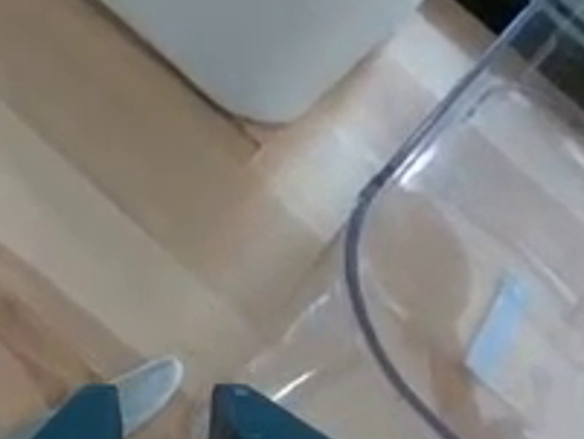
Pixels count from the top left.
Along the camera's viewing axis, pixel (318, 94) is 0.312 m out.
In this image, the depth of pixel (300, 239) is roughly 0.304 m.
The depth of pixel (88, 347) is 0.250 m.
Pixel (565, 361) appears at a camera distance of 0.330 m.
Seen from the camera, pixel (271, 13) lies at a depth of 0.276 m.
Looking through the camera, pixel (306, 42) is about 0.283 m away.
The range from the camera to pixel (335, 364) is 0.287 m.
